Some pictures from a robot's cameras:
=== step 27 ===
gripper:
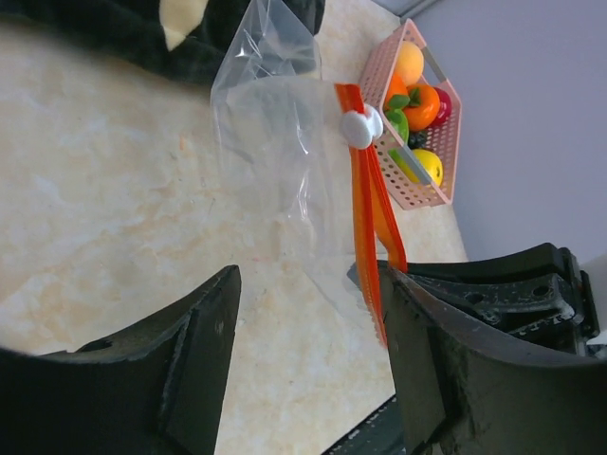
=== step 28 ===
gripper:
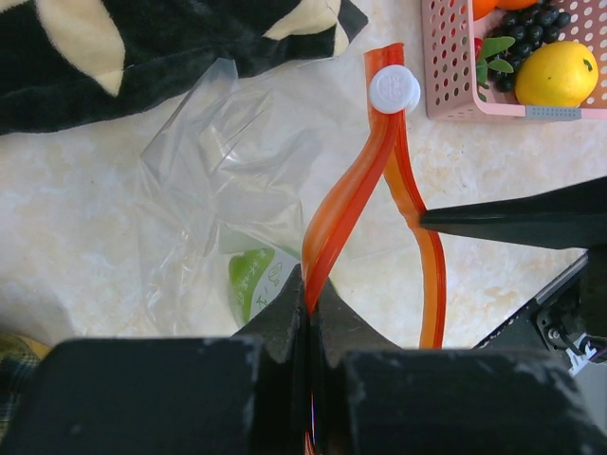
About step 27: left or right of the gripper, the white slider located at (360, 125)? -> Right
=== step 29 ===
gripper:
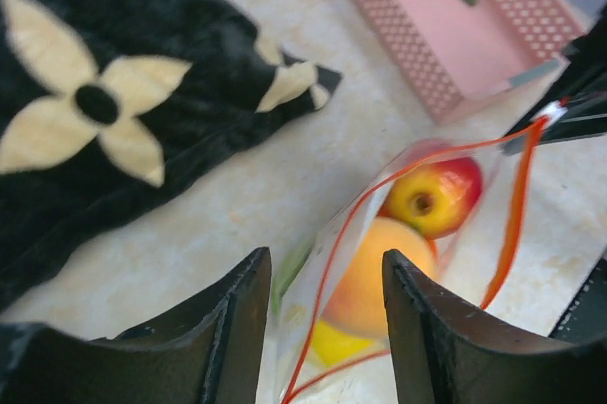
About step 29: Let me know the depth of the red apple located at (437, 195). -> 28.8 centimetres
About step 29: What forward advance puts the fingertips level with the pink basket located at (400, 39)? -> 40.2 centimetres
